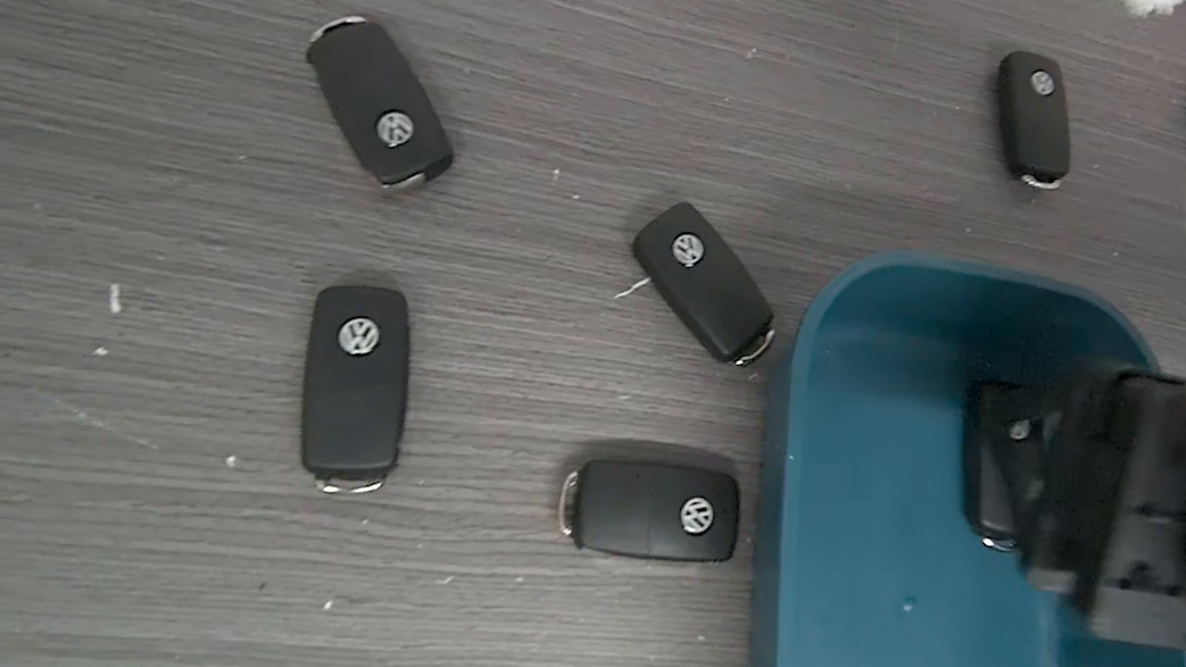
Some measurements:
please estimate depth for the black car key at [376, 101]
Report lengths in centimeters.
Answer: 30.1 centimeters
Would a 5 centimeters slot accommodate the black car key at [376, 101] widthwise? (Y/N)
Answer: Y
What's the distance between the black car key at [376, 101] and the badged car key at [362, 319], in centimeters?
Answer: 8.4 centimeters
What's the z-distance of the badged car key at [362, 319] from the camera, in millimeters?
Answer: 278 millimeters
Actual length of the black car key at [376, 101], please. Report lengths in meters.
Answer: 0.072 meters
